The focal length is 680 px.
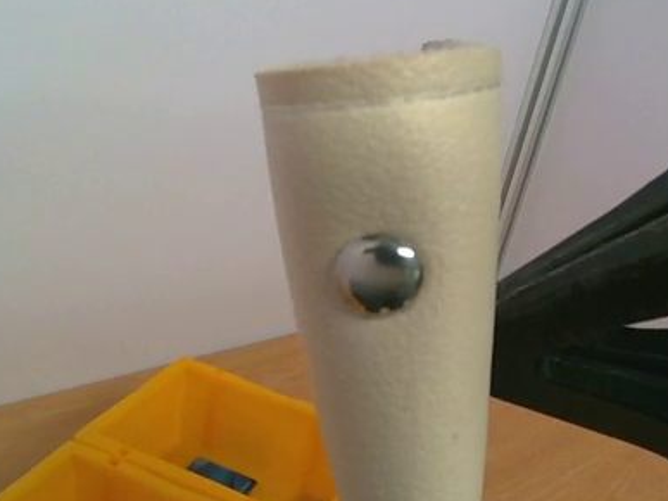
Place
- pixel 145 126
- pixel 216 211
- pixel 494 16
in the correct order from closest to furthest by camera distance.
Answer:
pixel 145 126 < pixel 216 211 < pixel 494 16

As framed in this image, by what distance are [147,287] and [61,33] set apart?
0.716 ft

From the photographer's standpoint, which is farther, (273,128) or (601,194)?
(601,194)

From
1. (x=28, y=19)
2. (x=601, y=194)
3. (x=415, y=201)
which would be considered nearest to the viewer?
(x=415, y=201)

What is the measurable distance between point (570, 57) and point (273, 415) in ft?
1.872

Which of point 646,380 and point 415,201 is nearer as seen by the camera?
point 415,201

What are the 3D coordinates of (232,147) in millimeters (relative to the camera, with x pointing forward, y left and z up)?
(606, 86, 87)

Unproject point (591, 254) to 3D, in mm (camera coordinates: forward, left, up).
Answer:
(104, -41, -1)

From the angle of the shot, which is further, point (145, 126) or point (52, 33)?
point (145, 126)

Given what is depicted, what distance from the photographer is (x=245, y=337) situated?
71.3 cm

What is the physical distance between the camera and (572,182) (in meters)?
0.824

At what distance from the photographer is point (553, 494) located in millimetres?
570

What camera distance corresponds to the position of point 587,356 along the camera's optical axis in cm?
11.7

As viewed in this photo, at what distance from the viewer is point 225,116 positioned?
58.7 centimetres

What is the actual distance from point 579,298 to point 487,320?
4.6 centimetres

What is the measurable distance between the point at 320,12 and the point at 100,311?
315 mm

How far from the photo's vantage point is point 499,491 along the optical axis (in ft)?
1.849

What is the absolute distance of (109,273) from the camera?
58.2 centimetres

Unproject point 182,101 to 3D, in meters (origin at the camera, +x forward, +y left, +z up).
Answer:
(0.557, 0.117, 0.116)

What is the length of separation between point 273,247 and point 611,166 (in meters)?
0.412

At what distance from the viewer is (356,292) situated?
5.3cm

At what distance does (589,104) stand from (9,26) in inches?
23.99

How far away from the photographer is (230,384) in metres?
0.517
